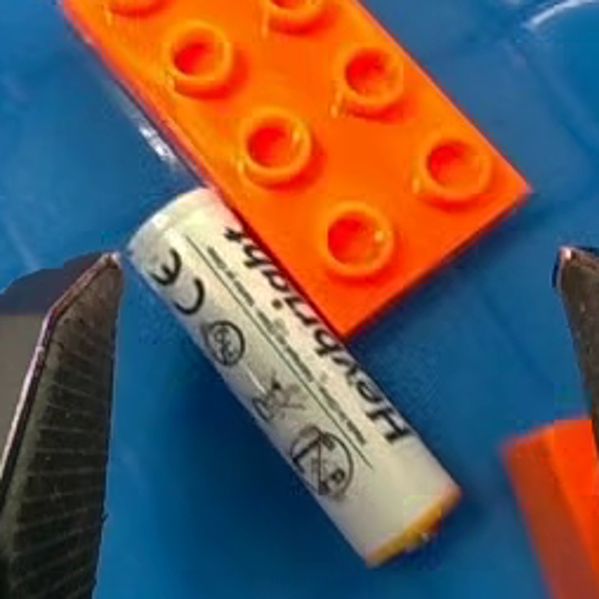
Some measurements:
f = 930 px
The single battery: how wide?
13 millimeters.
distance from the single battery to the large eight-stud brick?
36 millimeters.
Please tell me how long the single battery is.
49 millimeters.
